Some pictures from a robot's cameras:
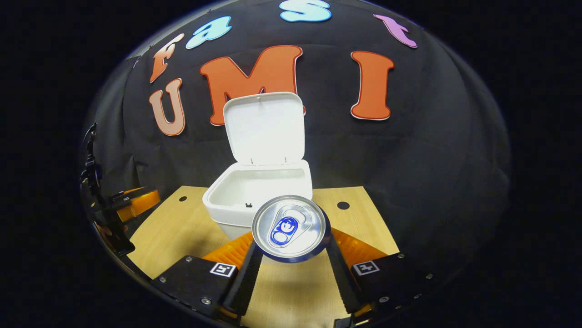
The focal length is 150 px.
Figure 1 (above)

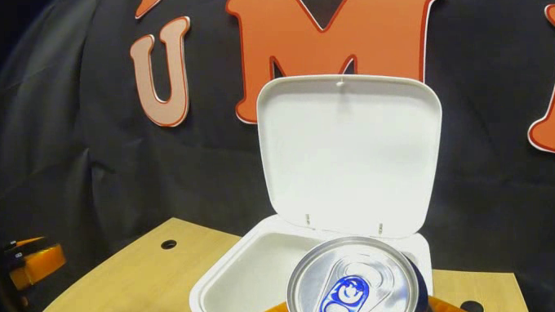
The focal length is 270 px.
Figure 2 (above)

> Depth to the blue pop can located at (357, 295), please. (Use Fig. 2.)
around 3.8 in
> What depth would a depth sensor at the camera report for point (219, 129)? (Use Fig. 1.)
around 18.5 in
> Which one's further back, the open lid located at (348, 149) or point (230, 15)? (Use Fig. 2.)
point (230, 15)
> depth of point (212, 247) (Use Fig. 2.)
around 26.6 in
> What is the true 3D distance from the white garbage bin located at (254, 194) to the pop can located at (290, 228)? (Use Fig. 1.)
around 12.6 in
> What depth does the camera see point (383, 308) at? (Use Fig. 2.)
around 3.4 in
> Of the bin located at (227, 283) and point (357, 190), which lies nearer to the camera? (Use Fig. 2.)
the bin located at (227, 283)
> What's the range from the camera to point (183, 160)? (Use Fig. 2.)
around 25.2 in
